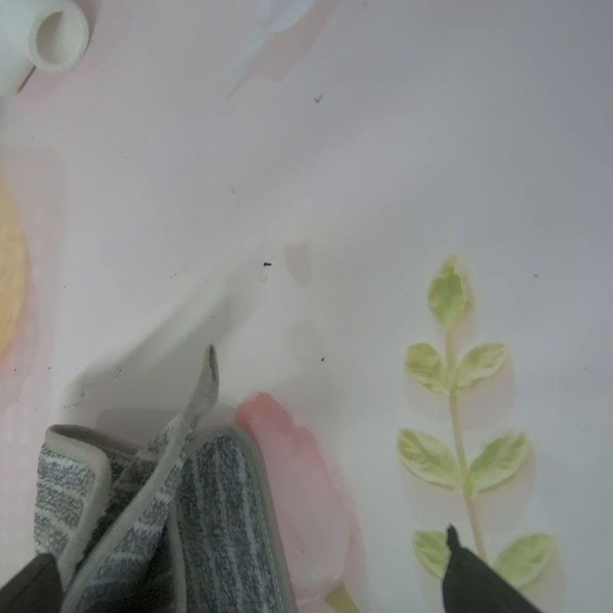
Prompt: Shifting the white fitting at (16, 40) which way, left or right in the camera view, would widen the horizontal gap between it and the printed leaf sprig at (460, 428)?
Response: Left

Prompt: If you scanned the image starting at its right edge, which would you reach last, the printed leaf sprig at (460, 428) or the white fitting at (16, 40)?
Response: The white fitting

